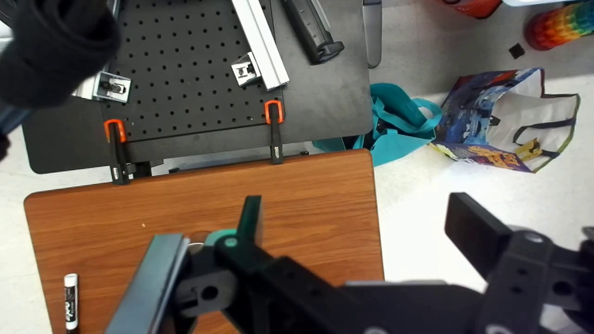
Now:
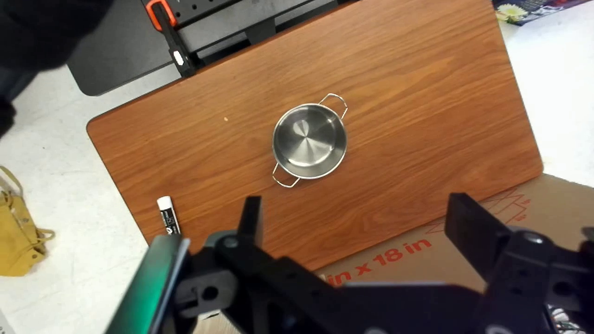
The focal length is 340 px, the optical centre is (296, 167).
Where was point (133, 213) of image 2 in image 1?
[43, 280]
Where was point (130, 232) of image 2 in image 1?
hidden
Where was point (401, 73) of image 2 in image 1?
[293, 227]
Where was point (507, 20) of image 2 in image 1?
[444, 155]
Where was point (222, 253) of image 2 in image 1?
on the gripper
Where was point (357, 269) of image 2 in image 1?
out of view
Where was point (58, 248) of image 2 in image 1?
out of view
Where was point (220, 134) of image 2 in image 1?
[135, 235]
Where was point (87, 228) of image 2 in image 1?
[17, 231]
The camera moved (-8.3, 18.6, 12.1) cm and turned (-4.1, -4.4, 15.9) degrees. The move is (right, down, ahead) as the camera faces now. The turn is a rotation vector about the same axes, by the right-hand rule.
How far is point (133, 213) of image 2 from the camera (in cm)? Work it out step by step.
In image 1: (43, 280)
Lens distortion: small
With the camera's turn undone = (43, 280) rotated by (4.1, 4.4, -15.9) degrees = (121, 306)
Shift in y = 306 − 213 = 93 px
Pixels from centre = 306 − 167 = 139 px
Depth = (focal length × move down − pixels from centre × move ahead) ÷ shift = (340 × 18.6 − 139 × 12.1) ÷ 93 = (6324 − 1681.9) ÷ 93 = 4642.1 ÷ 93 = 49.9 cm
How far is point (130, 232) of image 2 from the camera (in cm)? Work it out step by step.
In image 1: hidden, so can't triangulate
Depth ≈ 125.3 cm
